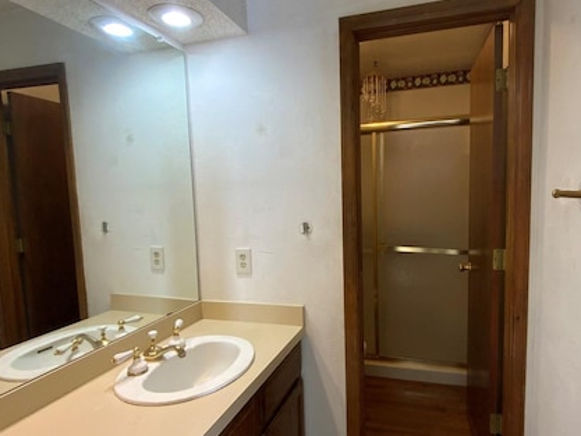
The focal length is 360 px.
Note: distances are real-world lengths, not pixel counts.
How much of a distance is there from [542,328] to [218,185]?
4.76 feet

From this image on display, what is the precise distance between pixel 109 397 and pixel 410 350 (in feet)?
7.12

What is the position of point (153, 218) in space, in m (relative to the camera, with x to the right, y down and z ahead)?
(-0.59, 0.00, 1.65)

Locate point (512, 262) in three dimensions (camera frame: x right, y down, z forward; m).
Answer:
(0.87, 0.17, 1.30)

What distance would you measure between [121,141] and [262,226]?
670 mm

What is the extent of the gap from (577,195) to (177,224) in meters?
1.52

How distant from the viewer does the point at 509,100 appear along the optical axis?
4.28 ft

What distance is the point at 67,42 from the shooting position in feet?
4.28

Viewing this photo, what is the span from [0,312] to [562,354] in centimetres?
167

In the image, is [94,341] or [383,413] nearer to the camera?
[94,341]

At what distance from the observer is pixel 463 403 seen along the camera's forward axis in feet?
7.24

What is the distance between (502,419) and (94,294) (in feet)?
5.59

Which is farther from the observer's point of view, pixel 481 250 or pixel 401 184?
pixel 401 184

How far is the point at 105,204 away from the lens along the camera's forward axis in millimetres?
1471

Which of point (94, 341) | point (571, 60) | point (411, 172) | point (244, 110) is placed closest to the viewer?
point (571, 60)

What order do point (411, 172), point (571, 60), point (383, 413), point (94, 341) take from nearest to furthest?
point (571, 60) < point (94, 341) < point (383, 413) < point (411, 172)

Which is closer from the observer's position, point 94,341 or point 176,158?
point 94,341

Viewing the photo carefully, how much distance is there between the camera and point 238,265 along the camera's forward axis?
1688 mm

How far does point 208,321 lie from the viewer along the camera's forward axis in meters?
1.74

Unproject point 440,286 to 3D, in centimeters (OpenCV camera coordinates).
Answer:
(114, 51, 255)

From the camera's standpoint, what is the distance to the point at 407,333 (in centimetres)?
266

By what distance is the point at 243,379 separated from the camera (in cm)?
116

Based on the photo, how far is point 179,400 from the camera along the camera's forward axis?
1.06m
